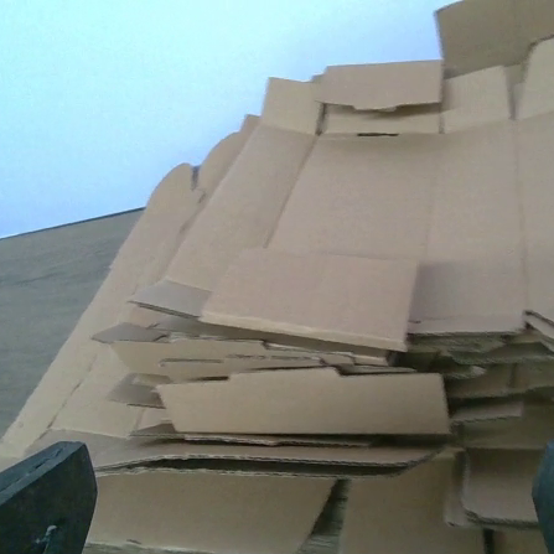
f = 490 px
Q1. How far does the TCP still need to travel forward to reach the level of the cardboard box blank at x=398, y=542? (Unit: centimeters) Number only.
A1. 5.9

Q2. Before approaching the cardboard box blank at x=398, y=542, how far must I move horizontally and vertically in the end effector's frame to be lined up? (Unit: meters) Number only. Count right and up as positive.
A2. (0.034, -0.095)

